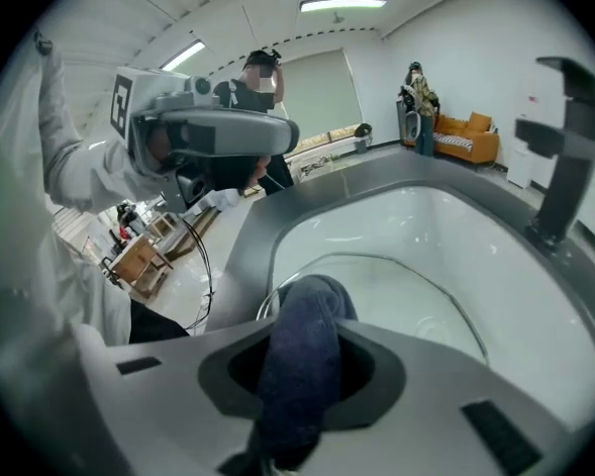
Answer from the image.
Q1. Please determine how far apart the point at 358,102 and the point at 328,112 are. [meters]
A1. 0.72

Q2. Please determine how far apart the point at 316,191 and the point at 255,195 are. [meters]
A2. 3.21

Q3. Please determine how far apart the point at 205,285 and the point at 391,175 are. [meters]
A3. 1.89

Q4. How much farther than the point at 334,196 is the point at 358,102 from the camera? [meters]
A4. 2.32

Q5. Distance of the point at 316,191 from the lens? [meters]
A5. 0.32

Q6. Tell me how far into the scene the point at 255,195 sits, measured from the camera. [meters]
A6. 3.26

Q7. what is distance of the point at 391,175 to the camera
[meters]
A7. 0.27

